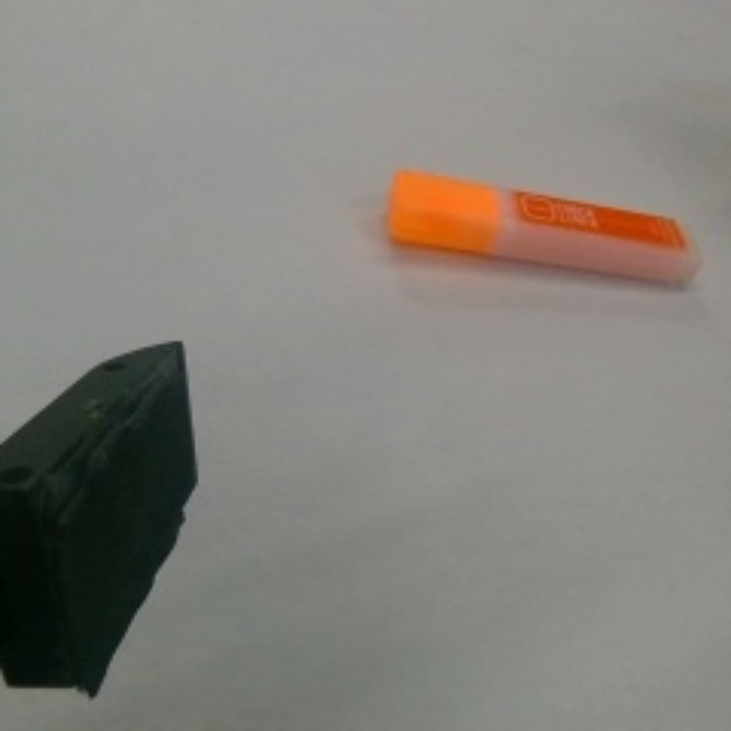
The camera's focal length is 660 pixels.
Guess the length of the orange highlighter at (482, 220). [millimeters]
112 millimeters.
